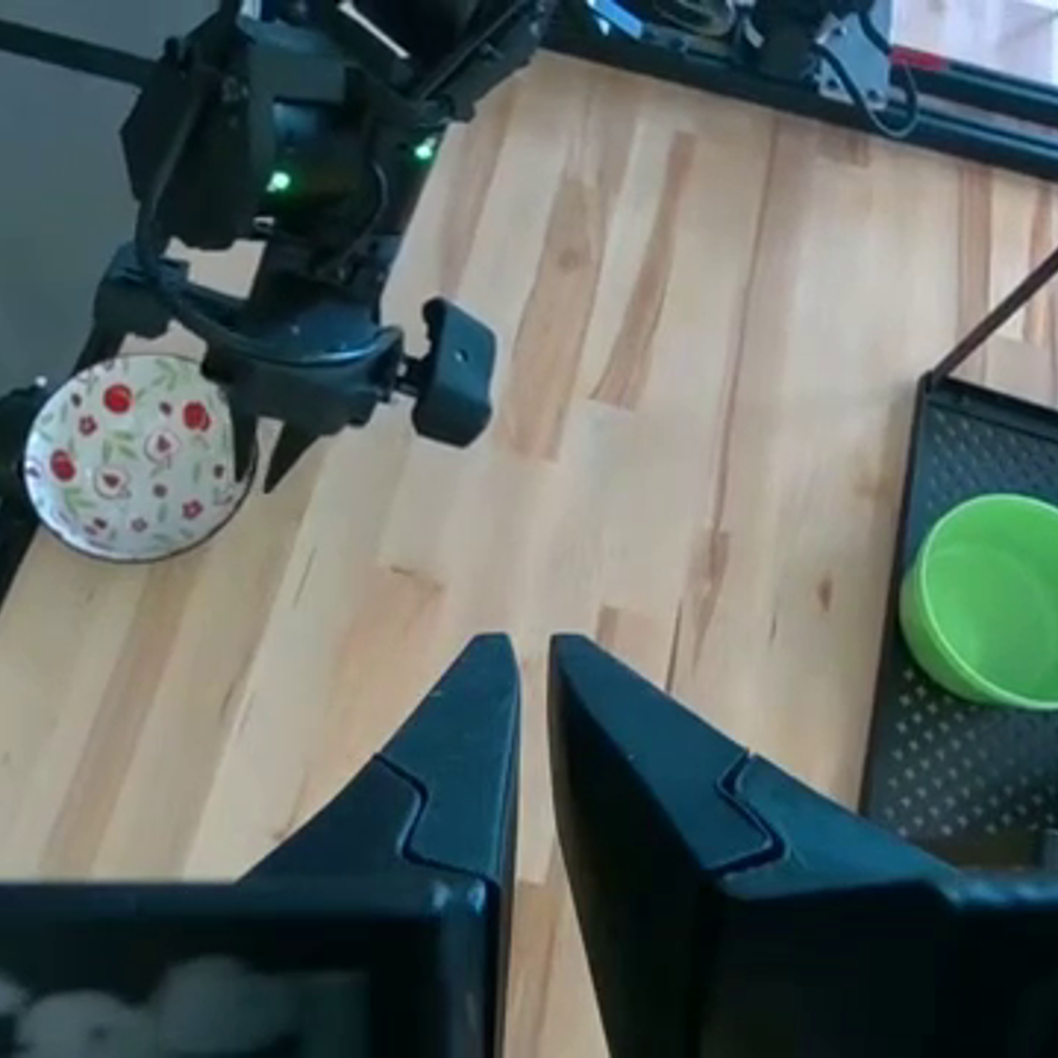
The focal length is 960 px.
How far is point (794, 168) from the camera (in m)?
0.686
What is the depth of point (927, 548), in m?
0.519
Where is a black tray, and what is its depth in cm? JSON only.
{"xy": [977, 768], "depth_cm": 52.6}
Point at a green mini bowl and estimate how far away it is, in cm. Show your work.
Location: (1015, 589)
Endpoints: (1008, 703), (1032, 502)
Apparent size = sqrt((1032 - 1008)^2 + (703 - 502)^2) = 202 px
Real size: about 11.4 cm
Distance = focal length * real size / apparent size = 960 * 11.4 / 202 = 54.2 cm
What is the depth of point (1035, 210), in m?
0.692
